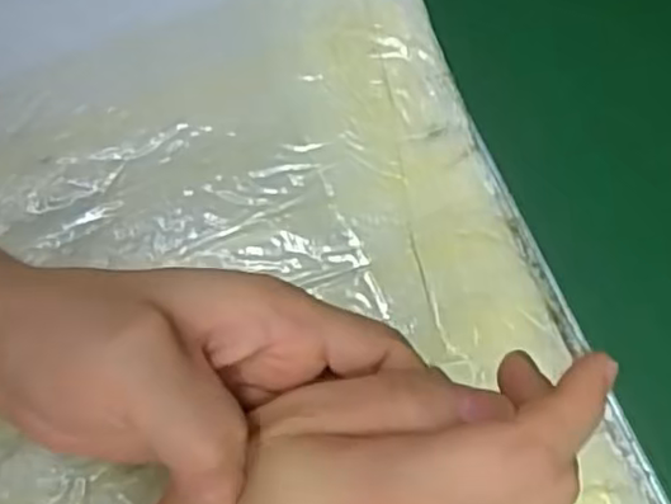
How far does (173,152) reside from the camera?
42.7 centimetres

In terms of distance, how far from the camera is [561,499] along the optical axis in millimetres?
226

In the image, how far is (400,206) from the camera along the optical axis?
415 mm

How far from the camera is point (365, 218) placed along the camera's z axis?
41.5cm

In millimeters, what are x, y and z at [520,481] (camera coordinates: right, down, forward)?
(49, 60, 212)

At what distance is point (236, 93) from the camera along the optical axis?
439 millimetres

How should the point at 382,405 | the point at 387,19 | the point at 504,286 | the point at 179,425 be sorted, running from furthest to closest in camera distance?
the point at 387,19 > the point at 504,286 > the point at 382,405 > the point at 179,425

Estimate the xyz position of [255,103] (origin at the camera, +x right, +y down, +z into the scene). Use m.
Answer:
(-0.044, -0.083, 0.436)

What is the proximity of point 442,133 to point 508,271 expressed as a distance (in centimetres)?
8.2

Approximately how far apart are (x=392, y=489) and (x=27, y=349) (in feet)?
0.336

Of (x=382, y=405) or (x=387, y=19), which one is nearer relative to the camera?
(x=382, y=405)

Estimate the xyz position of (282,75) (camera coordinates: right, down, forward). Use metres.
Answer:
(-0.030, -0.100, 0.439)

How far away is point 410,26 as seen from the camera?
0.437 meters

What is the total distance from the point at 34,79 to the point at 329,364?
0.980 feet

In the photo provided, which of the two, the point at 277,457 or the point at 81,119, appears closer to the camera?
the point at 277,457

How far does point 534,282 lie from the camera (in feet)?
1.341

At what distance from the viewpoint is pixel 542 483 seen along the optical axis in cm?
21.6

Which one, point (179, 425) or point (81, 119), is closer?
point (179, 425)

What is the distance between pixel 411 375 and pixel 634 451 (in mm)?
212

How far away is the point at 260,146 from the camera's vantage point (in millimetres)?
428

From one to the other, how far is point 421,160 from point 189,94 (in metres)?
0.136

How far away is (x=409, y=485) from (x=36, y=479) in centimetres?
24.6

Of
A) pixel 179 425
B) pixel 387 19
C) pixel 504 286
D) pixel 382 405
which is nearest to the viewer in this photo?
pixel 179 425
